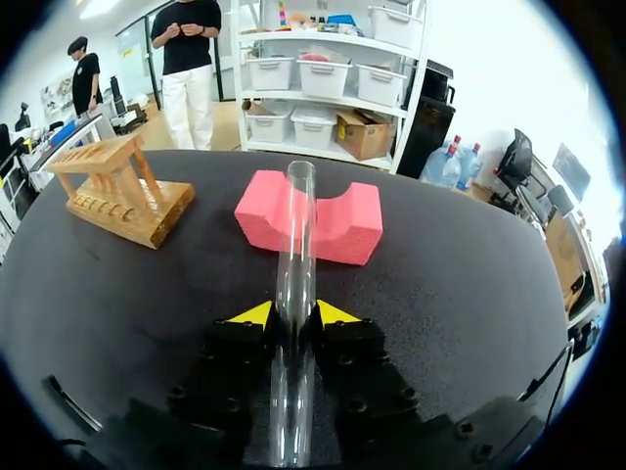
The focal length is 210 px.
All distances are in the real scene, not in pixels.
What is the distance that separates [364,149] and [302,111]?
0.518m

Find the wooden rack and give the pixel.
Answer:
(115,191)

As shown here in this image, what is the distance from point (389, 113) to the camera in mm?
1050

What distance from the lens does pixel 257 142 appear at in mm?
1441

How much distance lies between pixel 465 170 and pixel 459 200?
177.0 centimetres

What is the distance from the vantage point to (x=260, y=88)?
1097 millimetres

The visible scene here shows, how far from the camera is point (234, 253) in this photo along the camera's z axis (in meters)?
0.143

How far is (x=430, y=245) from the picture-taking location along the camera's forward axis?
0.508ft

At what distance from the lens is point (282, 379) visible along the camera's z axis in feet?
0.270

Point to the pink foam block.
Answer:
(344,223)

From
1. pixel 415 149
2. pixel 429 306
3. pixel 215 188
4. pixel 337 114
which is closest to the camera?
pixel 429 306

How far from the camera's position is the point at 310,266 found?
0.353ft

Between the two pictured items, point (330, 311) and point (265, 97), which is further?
point (265, 97)

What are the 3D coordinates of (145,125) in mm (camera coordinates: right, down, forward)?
(-2621, -1728, 2426)

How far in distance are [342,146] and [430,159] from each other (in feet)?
2.151

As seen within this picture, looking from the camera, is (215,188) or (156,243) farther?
(215,188)

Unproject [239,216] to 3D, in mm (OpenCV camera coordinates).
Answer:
(-38, -7, 123)

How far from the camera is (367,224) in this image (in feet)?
0.371

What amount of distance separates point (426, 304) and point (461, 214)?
0.433ft
